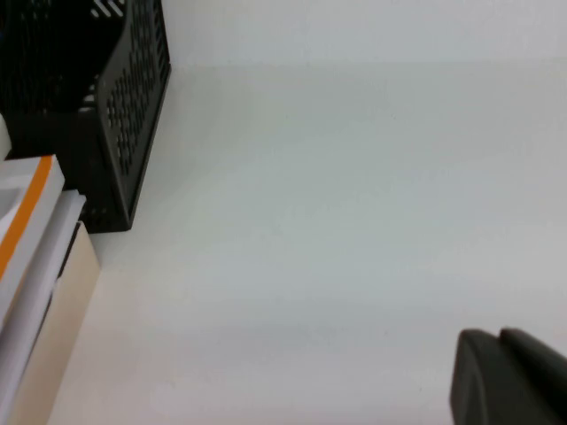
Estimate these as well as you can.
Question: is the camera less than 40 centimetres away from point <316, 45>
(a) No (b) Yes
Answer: a

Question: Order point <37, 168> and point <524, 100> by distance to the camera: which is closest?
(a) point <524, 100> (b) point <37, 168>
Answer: b

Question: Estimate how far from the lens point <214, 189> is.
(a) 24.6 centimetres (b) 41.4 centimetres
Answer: b

